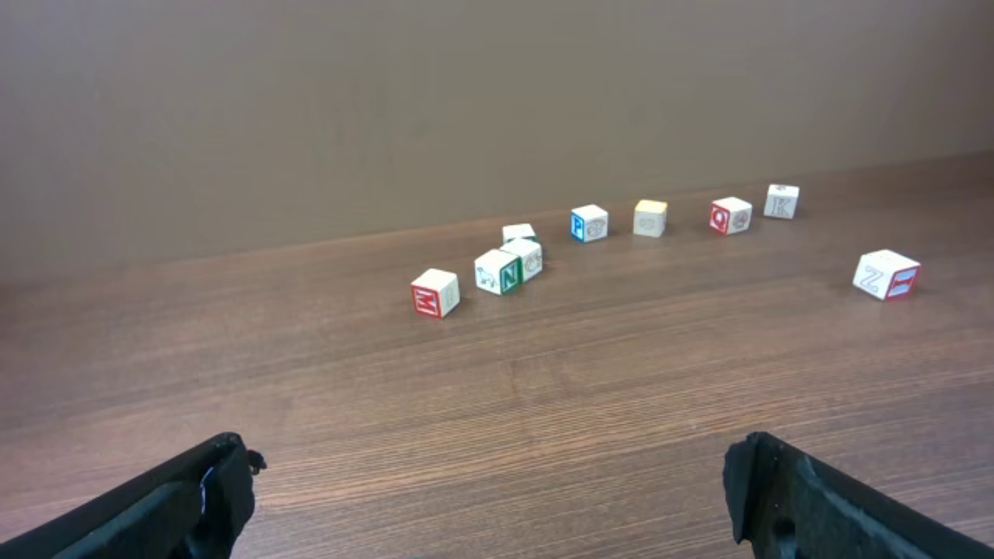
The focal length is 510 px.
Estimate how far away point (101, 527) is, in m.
0.061
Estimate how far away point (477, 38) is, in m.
0.524
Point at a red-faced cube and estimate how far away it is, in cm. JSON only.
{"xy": [730, 208], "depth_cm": 53.2}
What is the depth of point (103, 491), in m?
0.306
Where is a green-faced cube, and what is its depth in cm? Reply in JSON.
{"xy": [499, 264], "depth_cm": 46.2}
